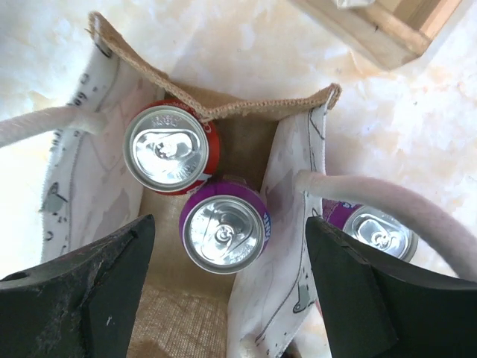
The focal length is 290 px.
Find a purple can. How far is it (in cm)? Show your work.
Position in the image: (224, 220)
Edge pixels: (202, 187), (247, 265)
Apparent size = √((247 − 202)² + (265 − 187)²) = 90 px
Real size ≈ 6.0 cm
Depth = focal length × real size / apparent size = 290 × 6.0 / 90 = 19.3 cm
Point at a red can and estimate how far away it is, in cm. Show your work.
Position in the image: (171, 148)
Edge pixels: (131, 121), (210, 176)
Apparent size = √((210 − 131)² + (176 − 121)²) = 96 px
Real size ≈ 6.0 cm
Depth = focal length × real size / apparent size = 290 × 6.0 / 96 = 18.1 cm
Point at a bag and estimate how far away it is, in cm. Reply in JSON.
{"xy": [199, 313], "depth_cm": 25.7}
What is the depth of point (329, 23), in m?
0.275
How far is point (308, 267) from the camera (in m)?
0.169
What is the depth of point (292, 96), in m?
0.292
